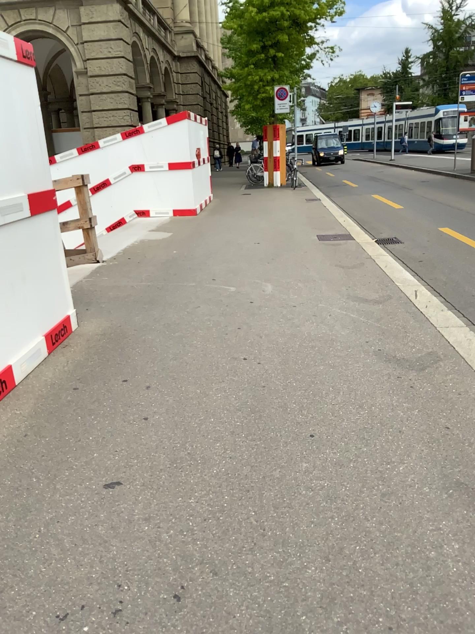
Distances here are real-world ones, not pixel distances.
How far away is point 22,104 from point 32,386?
6.19ft

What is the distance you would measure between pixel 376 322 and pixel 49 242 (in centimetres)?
259

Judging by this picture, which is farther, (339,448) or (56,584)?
(339,448)

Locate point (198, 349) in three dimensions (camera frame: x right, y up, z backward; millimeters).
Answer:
(-291, -244, -3758)

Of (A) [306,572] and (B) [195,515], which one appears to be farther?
(B) [195,515]

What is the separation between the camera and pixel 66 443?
8.60 ft

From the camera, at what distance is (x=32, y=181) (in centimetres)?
365

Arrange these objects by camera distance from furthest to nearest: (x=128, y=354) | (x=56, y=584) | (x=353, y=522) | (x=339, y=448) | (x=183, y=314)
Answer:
(x=183, y=314) > (x=128, y=354) > (x=339, y=448) > (x=353, y=522) > (x=56, y=584)

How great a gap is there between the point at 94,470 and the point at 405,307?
10.3 ft

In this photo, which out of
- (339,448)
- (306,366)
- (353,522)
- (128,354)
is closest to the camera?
(353,522)

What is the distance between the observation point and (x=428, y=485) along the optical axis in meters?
2.23

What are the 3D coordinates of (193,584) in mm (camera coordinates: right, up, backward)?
(-152, -900, -1755)

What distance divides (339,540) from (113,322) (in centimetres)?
293

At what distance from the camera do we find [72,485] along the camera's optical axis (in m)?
2.30

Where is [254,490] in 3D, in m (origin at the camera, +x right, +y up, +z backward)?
(0.07, -0.74, -2.23)

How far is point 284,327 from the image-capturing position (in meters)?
4.14

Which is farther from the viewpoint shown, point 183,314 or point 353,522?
point 183,314

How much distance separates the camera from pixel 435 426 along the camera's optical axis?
268 cm

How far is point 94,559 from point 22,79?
122 inches

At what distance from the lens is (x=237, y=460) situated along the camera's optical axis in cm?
244

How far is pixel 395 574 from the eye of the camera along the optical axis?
5.83 feet

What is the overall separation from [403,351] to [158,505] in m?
2.15

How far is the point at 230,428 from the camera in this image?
2.72 meters
